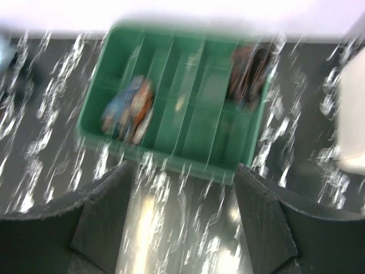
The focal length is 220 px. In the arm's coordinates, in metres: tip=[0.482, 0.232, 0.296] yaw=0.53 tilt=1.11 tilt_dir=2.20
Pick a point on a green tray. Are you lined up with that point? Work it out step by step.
Green tray: pixel (171, 157)
Where the gripper would land, going straight down: (214, 182)
Offset right in the image ≈ -0.068 m
Offset up in the image ≈ 0.042 m
Image right, in the arm's axes = (cos(yaw), sin(yaw)) = (cos(0.53), sin(0.53)) = (0.863, 0.506)
Image up, in the arm's axes = (-sin(yaw), cos(yaw)) = (-0.506, 0.863)
Move = offset right × image right + offset up × image up = -0.068 × (0.863, 0.506) + 0.042 × (-0.506, 0.863) = (-0.080, 0.002) m
Goal = tip + move = (0.482, 0.232) + (-0.080, 0.002) = (0.402, 0.234) m
Length of the move = √((-0.080)² + 0.002²) = 0.080 m
Lined up (within 0.02 m)? 0.080 ≥ 0.02, so no
